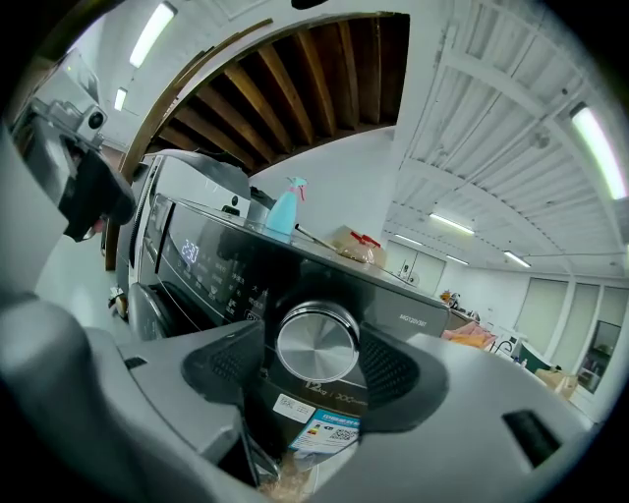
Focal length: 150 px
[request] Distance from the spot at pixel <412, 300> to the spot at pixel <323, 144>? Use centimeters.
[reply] 202 centimeters
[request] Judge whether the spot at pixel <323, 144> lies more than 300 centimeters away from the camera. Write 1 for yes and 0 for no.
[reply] 0
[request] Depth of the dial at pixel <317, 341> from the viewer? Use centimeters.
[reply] 9 centimeters
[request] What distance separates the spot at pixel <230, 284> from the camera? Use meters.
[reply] 0.11 meters
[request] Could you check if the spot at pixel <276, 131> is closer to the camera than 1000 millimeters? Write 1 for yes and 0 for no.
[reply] 0
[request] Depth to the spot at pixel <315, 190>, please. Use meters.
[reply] 1.67 meters
